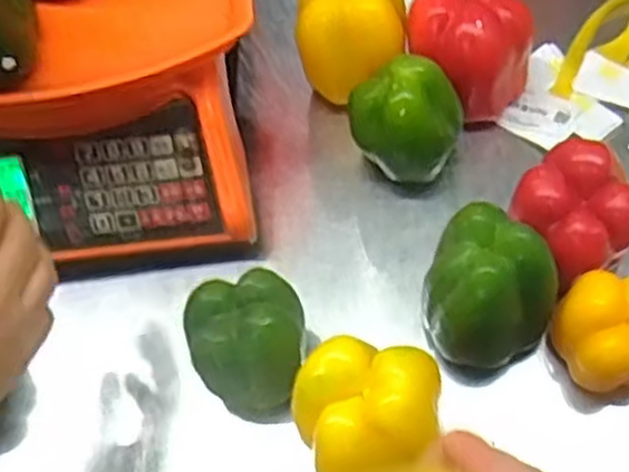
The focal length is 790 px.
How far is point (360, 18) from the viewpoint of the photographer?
60.3 cm

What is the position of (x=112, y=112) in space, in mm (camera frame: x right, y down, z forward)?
(-128, -79, 587)

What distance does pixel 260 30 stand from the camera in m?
0.73

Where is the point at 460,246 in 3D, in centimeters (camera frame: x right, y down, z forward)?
(9.4, 0.6, 49.5)

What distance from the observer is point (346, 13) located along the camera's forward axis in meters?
0.60

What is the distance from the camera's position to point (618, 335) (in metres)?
0.47

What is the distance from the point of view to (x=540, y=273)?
477mm

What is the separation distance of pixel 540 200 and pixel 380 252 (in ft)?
0.45

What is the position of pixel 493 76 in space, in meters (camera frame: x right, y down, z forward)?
(0.136, -0.117, 0.589)

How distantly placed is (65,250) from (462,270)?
0.27 metres

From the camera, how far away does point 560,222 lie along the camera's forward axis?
0.51 metres

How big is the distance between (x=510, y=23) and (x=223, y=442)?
0.44 meters

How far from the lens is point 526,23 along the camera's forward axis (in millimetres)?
594

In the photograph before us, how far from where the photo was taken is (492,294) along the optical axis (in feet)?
1.56

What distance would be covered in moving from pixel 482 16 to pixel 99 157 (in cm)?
28.6

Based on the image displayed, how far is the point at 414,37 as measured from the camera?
610 millimetres
